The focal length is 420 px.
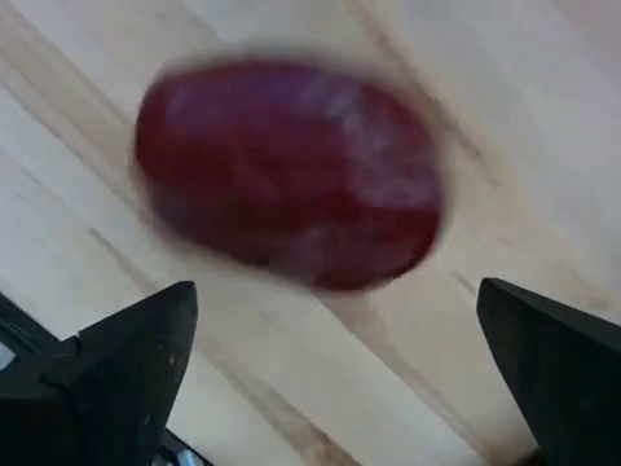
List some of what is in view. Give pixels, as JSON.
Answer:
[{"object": "dark red plum", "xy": [289, 174]}]

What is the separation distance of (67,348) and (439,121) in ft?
0.432

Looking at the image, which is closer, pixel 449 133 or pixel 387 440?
pixel 449 133

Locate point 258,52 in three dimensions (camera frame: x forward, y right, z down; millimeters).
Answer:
(145, -18, -62)

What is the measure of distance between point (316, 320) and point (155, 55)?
118 mm

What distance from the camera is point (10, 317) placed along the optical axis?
0.180 meters

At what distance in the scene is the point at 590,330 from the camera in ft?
0.247

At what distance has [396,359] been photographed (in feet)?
0.592

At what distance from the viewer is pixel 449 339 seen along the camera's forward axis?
0.579 ft

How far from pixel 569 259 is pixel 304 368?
116 mm

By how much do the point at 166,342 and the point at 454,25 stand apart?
13.2cm

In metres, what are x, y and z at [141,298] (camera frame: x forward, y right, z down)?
(0.176, -0.071, 0.027)

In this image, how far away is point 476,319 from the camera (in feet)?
0.567

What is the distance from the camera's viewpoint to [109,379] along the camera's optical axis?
2.67 inches

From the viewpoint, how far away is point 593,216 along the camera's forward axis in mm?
158

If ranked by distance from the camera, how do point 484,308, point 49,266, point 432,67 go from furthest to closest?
point 49,266 > point 432,67 > point 484,308

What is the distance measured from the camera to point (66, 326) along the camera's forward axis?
0.182m

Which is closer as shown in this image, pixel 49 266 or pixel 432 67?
pixel 432 67
